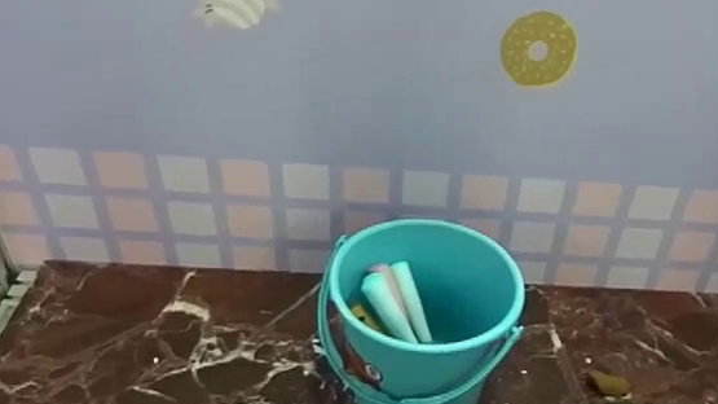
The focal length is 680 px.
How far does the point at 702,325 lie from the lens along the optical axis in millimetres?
913

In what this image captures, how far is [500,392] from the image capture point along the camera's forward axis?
814mm

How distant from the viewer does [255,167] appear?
2.982 feet

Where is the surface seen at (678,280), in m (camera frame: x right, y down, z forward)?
(0.479, 0.114, 0.967)

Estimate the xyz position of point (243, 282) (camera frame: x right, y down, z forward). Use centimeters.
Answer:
(-16.1, 11.5, 97.6)

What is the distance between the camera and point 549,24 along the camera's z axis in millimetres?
783

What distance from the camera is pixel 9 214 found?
980 mm

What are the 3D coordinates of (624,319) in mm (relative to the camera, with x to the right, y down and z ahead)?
(378, 164, 920)

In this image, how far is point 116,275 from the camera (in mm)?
986

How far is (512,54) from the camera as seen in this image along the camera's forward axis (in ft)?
2.63

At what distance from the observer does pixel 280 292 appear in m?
0.96

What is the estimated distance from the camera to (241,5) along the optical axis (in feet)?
2.62
